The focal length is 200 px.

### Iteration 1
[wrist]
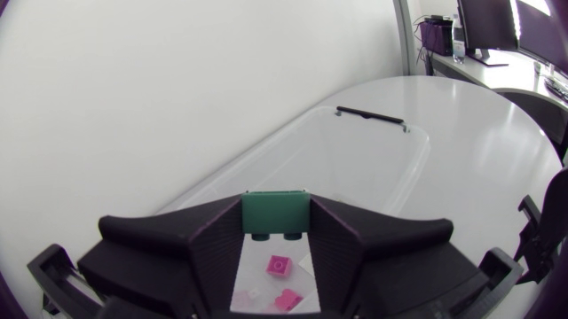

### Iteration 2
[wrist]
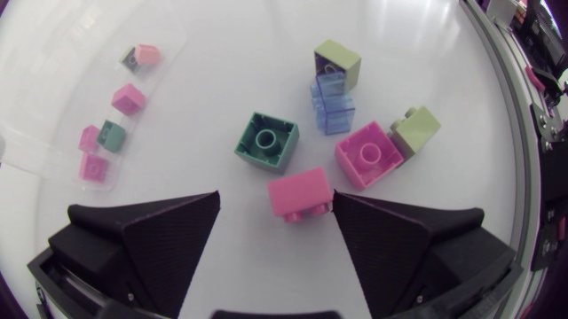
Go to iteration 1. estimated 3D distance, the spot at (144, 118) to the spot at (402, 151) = 54.1 cm

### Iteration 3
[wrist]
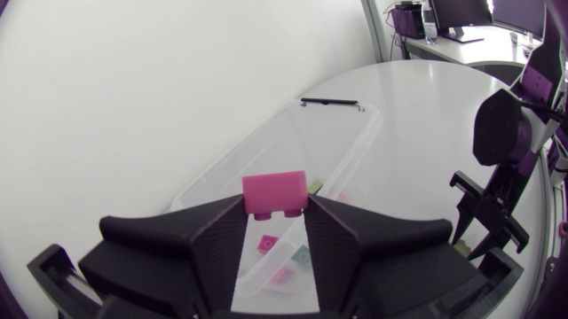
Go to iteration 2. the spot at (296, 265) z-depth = 11.3 cm

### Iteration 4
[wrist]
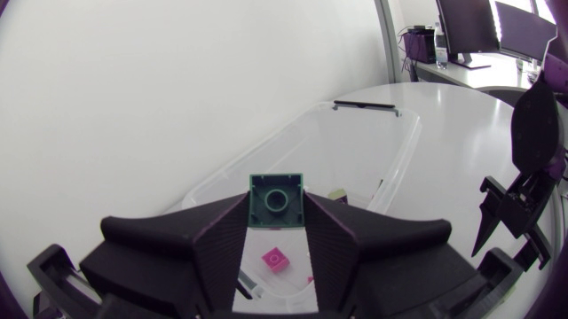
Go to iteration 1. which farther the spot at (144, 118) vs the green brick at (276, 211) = The spot at (144, 118)
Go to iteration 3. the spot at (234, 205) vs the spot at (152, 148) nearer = The spot at (234, 205)
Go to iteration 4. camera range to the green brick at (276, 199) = 11.1 cm
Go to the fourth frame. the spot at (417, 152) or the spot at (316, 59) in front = The spot at (417, 152)
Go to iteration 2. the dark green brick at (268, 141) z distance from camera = 13.6 cm
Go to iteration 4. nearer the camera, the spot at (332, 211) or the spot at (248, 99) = The spot at (332, 211)
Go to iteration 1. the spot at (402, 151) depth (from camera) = 23.2 cm
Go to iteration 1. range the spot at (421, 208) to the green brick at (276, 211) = 33.0 cm
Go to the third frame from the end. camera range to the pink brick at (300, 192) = 10.1 cm
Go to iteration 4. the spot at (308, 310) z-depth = 20.3 cm
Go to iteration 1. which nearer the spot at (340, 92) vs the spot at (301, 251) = The spot at (301, 251)
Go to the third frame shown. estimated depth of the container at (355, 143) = 21.2 cm
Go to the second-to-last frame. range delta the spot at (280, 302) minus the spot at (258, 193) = 14.5 cm
